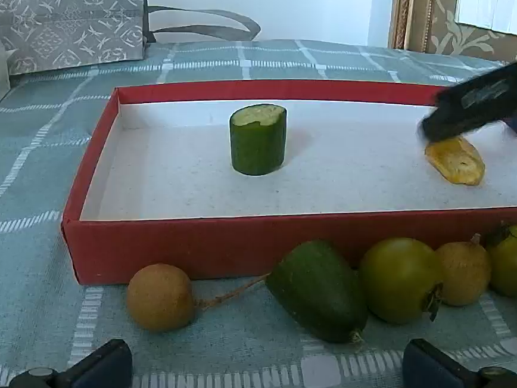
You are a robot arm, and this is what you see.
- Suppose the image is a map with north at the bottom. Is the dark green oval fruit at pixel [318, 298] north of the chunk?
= yes
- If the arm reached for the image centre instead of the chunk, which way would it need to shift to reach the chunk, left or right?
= right
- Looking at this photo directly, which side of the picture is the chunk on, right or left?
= right
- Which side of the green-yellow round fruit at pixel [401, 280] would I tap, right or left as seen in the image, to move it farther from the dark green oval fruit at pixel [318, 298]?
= left
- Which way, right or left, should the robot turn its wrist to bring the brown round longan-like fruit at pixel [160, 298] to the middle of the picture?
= left
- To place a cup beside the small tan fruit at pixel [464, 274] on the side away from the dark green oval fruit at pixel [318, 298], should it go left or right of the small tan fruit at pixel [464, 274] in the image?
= right
